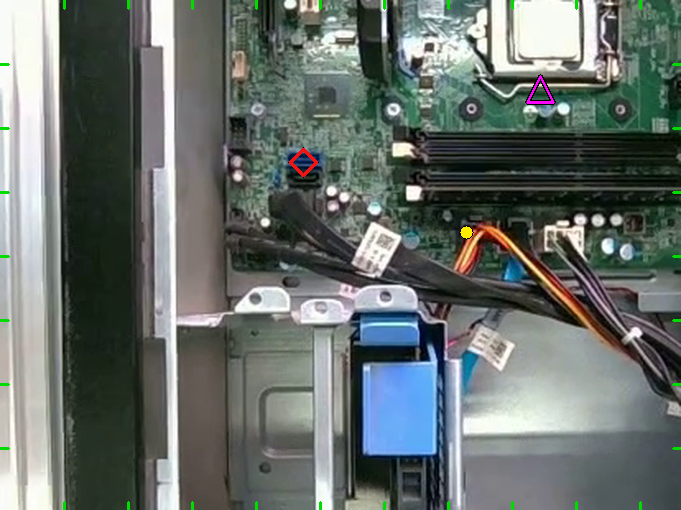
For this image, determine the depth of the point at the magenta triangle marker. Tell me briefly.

I'd say 32.3 cm.

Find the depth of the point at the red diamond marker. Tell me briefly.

32.1 cm, roughly.

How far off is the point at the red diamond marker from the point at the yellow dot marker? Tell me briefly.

8.6 cm

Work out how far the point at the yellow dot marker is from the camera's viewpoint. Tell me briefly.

It's 31.4 cm away.

